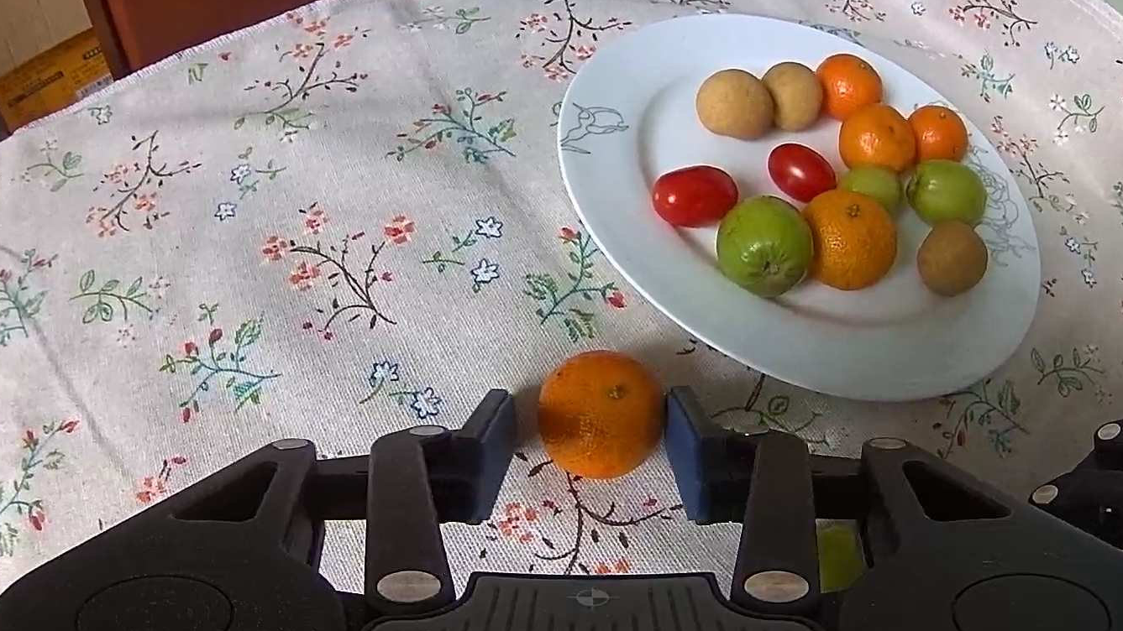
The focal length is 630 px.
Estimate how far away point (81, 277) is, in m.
0.177
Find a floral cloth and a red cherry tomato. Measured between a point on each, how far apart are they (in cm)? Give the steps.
Floral cloth: pixel (315, 224), depth ~ 20.5 cm
Red cherry tomato: pixel (693, 194), depth ~ 19.8 cm
Offset across the image ~ 13.0 cm
Depth offset = 20.5 - 19.8 = 0.7 cm
Straight-line distance = sqrt(offset across the image**2 + depth offset**2) = sqrt(13.0**2 + 0.7**2) = 13.0 cm
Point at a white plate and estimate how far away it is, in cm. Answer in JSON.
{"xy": [889, 341], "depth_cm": 17.8}
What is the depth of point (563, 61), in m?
0.273
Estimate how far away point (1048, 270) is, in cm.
21.8
